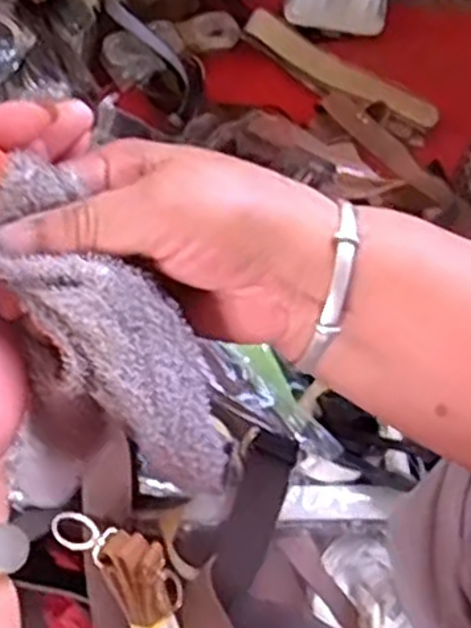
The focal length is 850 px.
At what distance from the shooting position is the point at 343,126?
3.115 ft

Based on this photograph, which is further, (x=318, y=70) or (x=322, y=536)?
(x=318, y=70)

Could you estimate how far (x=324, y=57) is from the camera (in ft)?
3.435

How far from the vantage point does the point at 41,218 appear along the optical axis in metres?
0.275

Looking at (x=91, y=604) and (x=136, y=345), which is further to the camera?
(x=91, y=604)

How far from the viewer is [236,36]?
1.039 m

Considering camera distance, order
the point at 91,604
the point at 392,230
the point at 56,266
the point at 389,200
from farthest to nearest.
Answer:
the point at 389,200 > the point at 91,604 > the point at 392,230 > the point at 56,266

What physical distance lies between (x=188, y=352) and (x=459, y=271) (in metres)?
0.098

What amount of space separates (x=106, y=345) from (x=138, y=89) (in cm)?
77.0

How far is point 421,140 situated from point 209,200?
0.806 m

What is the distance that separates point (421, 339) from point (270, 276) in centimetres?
5.8

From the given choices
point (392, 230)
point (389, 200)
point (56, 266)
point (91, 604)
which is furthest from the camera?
point (389, 200)

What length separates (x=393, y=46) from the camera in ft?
3.526

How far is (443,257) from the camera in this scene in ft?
0.987

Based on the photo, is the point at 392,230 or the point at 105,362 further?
the point at 392,230

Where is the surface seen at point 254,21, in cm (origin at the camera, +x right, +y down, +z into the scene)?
(2.4, -36.1, 104.1)

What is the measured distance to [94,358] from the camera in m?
0.271

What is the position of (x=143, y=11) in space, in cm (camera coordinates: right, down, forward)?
(-11.0, -36.3, 100.4)

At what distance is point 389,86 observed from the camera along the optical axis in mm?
1035

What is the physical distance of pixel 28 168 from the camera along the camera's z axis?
27.8cm

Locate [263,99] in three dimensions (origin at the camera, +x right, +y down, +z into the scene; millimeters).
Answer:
(35, -265, 1047)

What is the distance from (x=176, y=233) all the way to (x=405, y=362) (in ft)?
0.314

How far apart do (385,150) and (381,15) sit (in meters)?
0.227
